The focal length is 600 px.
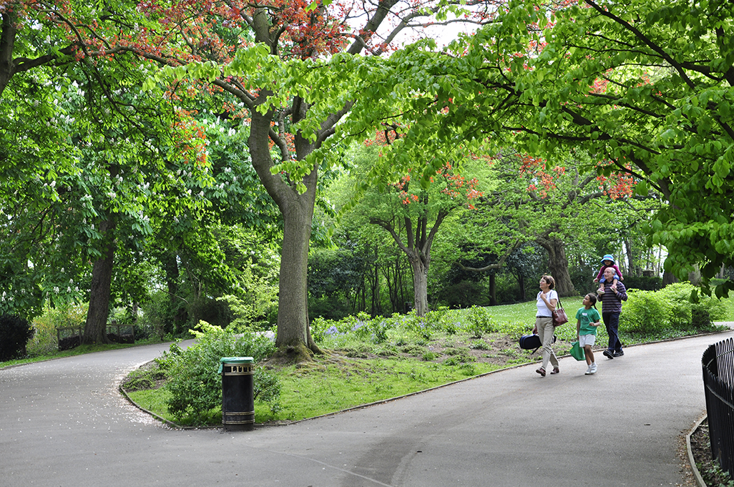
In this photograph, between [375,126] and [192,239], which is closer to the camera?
[375,126]

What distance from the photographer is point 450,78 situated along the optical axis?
5980 mm

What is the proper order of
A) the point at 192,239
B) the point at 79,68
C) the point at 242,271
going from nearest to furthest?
1. the point at 79,68
2. the point at 192,239
3. the point at 242,271

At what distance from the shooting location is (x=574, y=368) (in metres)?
11.9

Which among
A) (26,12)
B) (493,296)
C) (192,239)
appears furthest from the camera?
(493,296)

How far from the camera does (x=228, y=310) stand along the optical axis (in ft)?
95.3

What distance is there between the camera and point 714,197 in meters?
4.84

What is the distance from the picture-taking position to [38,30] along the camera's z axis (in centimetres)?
1464

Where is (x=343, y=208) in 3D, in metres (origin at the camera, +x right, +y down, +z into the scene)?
(-0.34, -0.49, 8.45)

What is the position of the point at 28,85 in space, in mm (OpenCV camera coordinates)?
(-8981, -4201, 16062)

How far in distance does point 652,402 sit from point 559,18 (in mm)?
5445

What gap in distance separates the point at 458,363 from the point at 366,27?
7773mm

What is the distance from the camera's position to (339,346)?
15.5 metres

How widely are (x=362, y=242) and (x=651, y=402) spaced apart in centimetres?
3349

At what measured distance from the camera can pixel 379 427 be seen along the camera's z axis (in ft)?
25.9

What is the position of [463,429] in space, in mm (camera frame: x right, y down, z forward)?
(1205, 2312, 7516)

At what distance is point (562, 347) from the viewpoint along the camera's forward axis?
14.9 meters

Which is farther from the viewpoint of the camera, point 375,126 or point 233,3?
point 233,3

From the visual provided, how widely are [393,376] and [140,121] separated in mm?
9528

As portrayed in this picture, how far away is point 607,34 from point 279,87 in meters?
3.80

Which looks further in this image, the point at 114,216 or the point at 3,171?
the point at 114,216

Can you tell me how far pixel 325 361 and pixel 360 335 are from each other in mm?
4470

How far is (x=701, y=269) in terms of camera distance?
459cm
